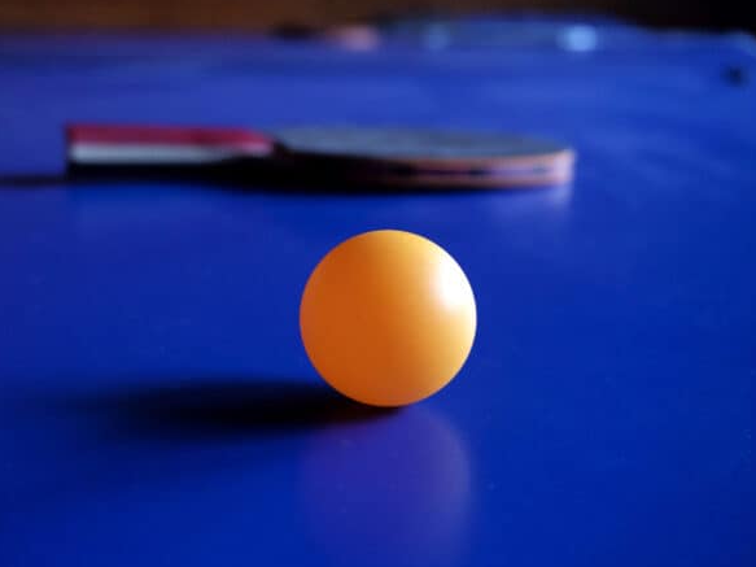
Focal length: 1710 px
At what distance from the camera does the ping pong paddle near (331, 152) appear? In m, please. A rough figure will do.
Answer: About 0.70 m.
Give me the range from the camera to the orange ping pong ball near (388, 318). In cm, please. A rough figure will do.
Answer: About 42 cm.
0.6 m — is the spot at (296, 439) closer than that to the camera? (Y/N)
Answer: Y.
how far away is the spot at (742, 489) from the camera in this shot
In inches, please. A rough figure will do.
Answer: About 16 in.
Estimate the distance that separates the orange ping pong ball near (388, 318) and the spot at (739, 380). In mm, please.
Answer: About 103 mm.
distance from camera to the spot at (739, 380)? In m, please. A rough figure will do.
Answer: About 0.45 m.
